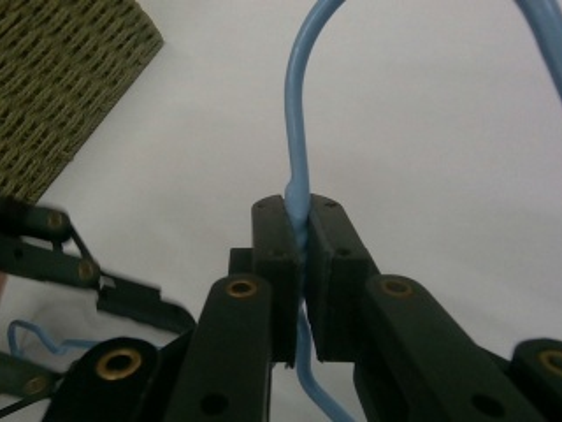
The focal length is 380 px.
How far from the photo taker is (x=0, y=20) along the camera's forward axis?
0.806ft

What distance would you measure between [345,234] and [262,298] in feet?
0.091

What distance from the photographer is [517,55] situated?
200 millimetres

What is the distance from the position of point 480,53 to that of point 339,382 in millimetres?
181

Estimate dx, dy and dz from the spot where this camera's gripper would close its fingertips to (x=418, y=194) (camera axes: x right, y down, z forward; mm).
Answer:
(63, -14, 72)

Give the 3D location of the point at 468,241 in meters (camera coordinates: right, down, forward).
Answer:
(0.079, 0.013, 0.167)

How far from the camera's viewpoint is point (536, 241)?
15.7cm

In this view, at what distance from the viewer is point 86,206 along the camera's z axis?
0.275 meters

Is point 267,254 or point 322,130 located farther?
point 322,130

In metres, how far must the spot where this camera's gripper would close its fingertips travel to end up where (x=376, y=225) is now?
0.085

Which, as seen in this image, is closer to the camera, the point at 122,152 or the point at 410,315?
the point at 410,315

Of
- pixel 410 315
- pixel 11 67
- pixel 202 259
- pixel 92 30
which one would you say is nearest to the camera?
pixel 410 315

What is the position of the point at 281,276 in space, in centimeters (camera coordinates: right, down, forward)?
(0.0, 1.4, 7.9)

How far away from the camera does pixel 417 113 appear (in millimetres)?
206

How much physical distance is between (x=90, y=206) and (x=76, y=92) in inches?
3.89

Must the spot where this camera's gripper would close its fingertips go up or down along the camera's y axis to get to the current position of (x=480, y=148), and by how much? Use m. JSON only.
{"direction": "up", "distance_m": 0.036}

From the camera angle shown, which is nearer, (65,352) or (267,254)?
(267,254)

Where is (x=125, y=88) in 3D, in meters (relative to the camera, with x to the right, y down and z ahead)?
(-0.136, -0.107, 0.326)

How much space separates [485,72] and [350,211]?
0.101m

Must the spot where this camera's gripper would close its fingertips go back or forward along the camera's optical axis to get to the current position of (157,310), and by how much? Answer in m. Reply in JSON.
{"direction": "forward", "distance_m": 0.034}

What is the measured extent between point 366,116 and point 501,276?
108 millimetres

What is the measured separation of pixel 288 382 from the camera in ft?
0.550

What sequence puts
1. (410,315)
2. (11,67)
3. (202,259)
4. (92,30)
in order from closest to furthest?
(410,315) → (202,259) → (11,67) → (92,30)

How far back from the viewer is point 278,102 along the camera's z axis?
249 millimetres

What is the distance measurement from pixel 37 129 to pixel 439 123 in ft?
0.936

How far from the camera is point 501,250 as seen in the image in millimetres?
160

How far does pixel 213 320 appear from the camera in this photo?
63 millimetres
